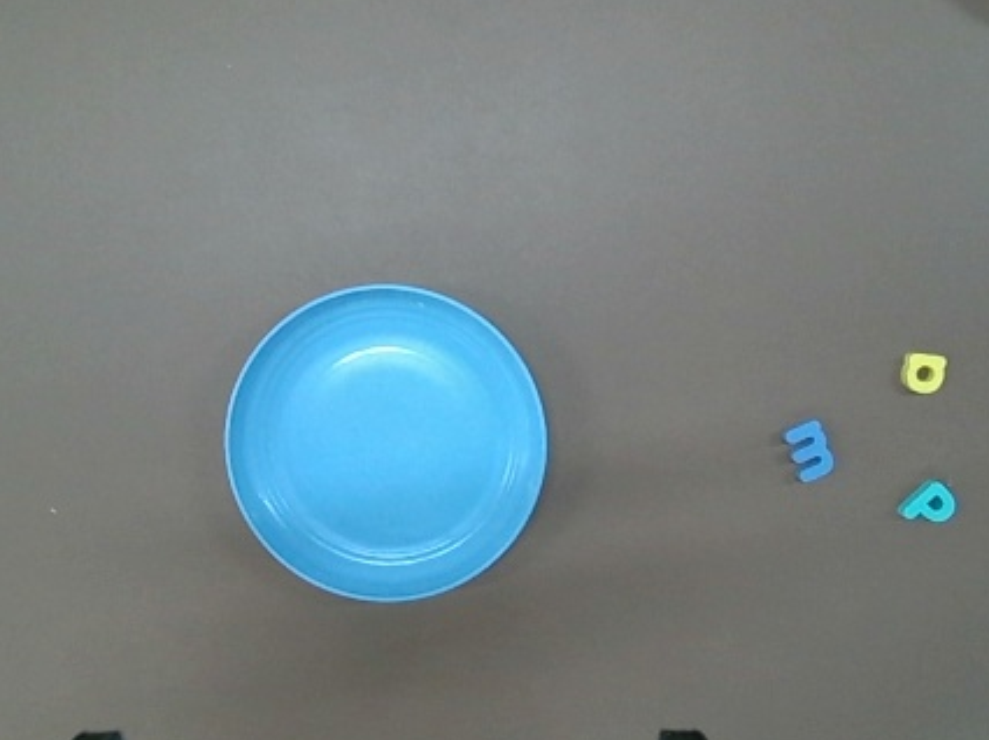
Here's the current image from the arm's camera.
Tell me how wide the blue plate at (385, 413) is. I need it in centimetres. 19.6
